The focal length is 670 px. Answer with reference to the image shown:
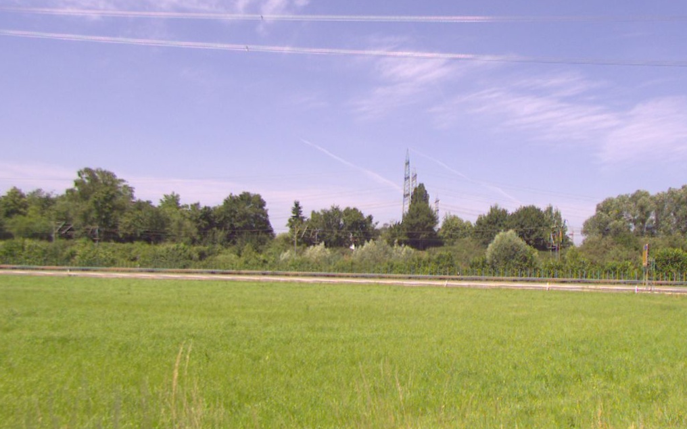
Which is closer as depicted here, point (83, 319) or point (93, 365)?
point (93, 365)

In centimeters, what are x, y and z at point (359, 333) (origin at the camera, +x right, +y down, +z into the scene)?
(57, 397, 2316)

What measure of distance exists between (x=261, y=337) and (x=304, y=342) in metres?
1.62

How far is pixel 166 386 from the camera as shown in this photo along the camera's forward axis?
531 inches

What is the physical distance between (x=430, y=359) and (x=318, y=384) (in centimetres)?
442

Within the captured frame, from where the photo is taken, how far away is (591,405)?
12.2m

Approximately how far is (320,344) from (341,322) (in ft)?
27.6

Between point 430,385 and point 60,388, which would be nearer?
point 60,388

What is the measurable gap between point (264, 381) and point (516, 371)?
629 cm

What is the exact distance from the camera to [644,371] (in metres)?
17.0

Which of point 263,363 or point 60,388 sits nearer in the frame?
point 60,388

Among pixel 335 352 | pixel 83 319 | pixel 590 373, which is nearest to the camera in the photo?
pixel 590 373

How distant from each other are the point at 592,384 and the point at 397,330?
35.0 ft

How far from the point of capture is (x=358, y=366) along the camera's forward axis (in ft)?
52.5

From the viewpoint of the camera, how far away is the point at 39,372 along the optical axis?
15.0 m

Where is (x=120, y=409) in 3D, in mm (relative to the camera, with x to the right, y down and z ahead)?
(-3680, 3136, 11350)

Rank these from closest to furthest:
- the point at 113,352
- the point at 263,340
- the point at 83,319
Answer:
1. the point at 113,352
2. the point at 263,340
3. the point at 83,319

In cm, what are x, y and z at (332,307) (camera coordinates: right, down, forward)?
(-59, 509, 3816)

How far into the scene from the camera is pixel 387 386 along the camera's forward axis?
45.8 ft

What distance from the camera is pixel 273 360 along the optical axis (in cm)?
1754

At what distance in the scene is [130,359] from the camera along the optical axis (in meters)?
17.0

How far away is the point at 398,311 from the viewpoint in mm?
36249

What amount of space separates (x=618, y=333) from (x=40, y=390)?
69.1ft
